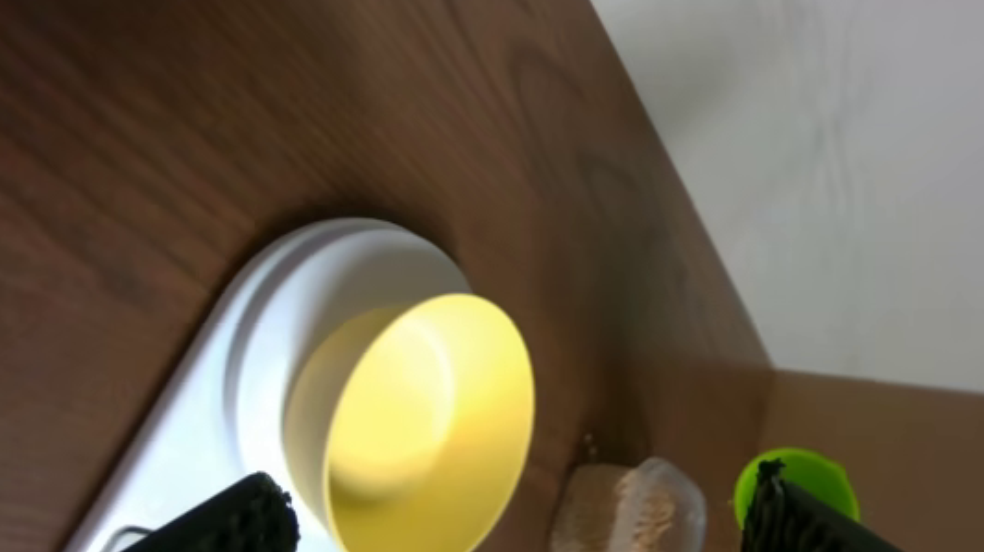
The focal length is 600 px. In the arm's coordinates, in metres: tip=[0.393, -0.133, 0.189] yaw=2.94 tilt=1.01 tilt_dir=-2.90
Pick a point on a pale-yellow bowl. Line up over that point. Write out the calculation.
Pale-yellow bowl: at (416, 381)
Spot straight below the gripper: (58, 368)
Offset right in the image ~ 0.132 m
Offset up in the image ~ -0.021 m
Image right, in the arm's axes = (cos(yaw), sin(yaw)) = (cos(2.94), sin(2.94)) = (-0.980, 0.200)
Image up, in the arm's axes = (-sin(yaw), cos(yaw)) = (-0.200, -0.980)
Move = offset right * image right + offset up * image up = 0.132 * (-0.980, 0.200) + (-0.021) * (-0.200, -0.980) = (-0.125, 0.047) m
New position = tip + move = (0.393, -0.133) + (-0.125, 0.047) = (0.268, -0.086) m
Distance to move = sqrt((-0.125)**2 + 0.047**2) = 0.134 m
Already lined up (within 0.02 m)? 0.134 >= 0.02, so no
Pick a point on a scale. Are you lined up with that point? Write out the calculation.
Scale: at (346, 266)
Spot straight below the gripper: (58, 368)
Offset right in the image ~ 0.093 m
Offset up in the image ~ 0.035 m
Image right, in the arm's axes = (cos(yaw), sin(yaw)) = (cos(2.94), sin(2.94)) = (-0.980, 0.200)
Image up, in the arm's axes = (-sin(yaw), cos(yaw)) = (-0.200, -0.980)
Move = offset right * image right + offset up * image up = 0.093 * (-0.980, 0.200) + 0.035 * (-0.200, -0.980) = (-0.098, -0.016) m
New position = tip + move = (0.393, -0.133) + (-0.098, -0.016) = (0.295, -0.149) m
Distance to move = sqrt((-0.098)**2 + (-0.016)**2) = 0.099 m
Lined up (within 0.02 m)? 0.099 >= 0.02, so no
